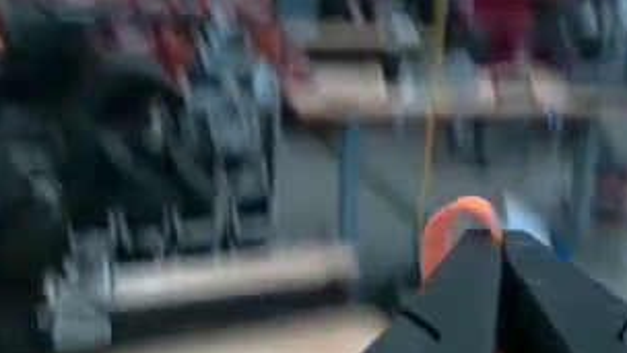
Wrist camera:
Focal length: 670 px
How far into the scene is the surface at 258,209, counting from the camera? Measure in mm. about 2528 millimeters
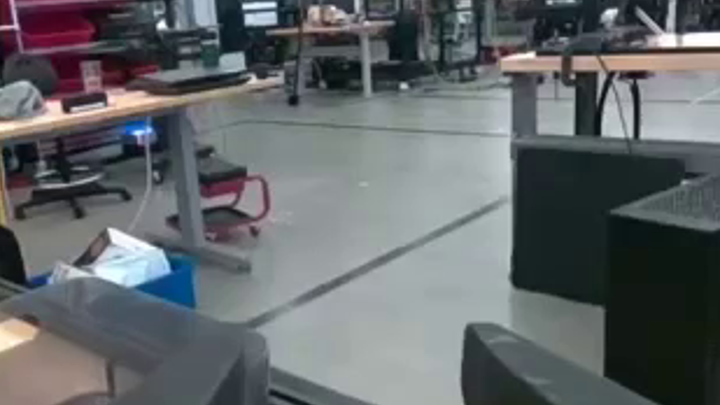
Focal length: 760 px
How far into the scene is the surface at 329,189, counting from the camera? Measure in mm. about 4230 millimeters
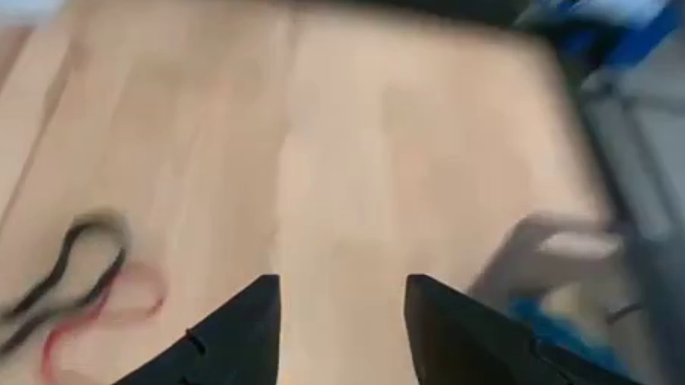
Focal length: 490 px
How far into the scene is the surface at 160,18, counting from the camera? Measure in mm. about 474 millimeters
